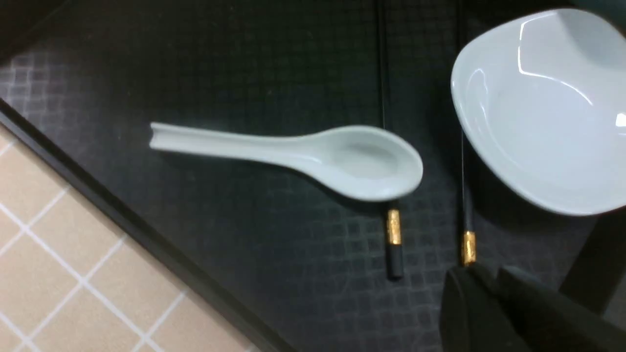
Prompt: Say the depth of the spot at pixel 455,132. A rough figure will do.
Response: Estimated at 29 centimetres.

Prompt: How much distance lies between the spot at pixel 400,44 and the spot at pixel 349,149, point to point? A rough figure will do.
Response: That's roughly 9 centimetres.

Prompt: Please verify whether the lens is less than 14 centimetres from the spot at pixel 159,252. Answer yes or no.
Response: No

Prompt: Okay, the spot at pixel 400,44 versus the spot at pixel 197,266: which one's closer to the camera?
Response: The spot at pixel 197,266 is closer.

